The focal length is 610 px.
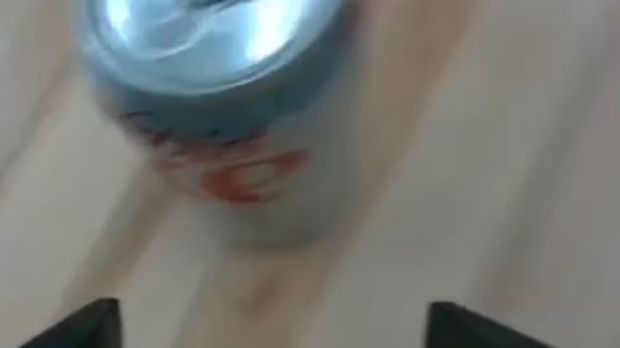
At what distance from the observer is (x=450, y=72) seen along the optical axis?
24.8 cm

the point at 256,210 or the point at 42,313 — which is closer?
the point at 256,210

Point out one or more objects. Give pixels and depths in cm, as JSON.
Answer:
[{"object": "can", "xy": [214, 25], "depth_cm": 12.5}]

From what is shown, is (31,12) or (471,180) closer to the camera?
(471,180)

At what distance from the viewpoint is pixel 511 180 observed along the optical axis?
0.234m

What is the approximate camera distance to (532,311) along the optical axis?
0.219 m

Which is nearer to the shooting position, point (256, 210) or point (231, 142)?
point (231, 142)

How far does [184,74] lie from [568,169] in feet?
0.536

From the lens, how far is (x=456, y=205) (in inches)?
9.12

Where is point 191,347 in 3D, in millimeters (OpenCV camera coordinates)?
(-43, 63, 216)

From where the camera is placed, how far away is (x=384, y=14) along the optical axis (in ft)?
0.844

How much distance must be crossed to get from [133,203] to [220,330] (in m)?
0.061

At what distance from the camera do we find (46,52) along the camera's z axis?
25.6 cm

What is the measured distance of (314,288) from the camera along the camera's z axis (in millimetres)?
222

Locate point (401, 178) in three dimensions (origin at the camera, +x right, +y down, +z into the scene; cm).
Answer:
(3.3, 0.2, 23.5)

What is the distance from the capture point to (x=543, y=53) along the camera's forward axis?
0.820 feet

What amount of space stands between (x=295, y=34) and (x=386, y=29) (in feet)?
0.454

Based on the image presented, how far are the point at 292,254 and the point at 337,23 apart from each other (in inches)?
4.56
